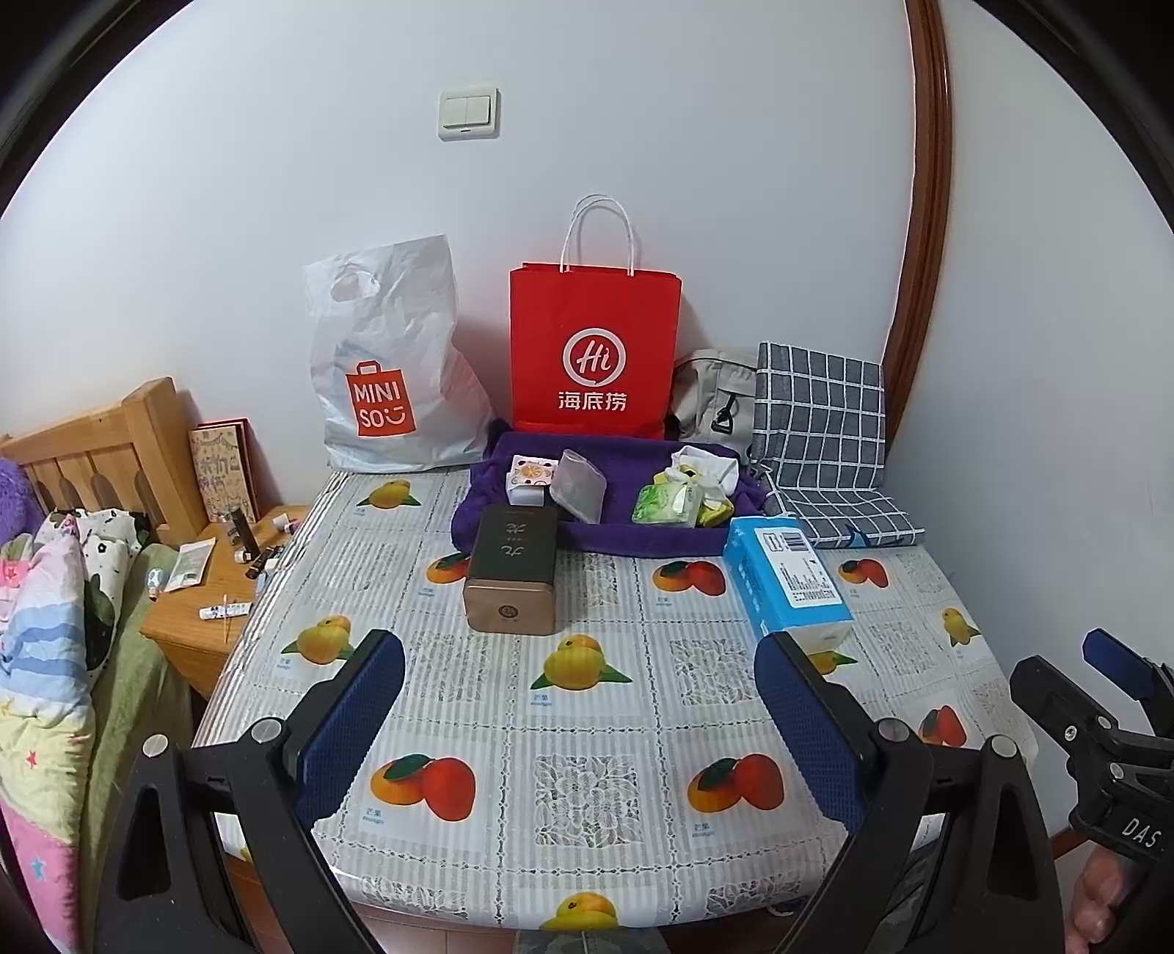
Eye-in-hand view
width across the dark tin box	0.08 m
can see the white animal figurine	no
purple cloth tray (x, y)	(x=646, y=536)
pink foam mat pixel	not visible
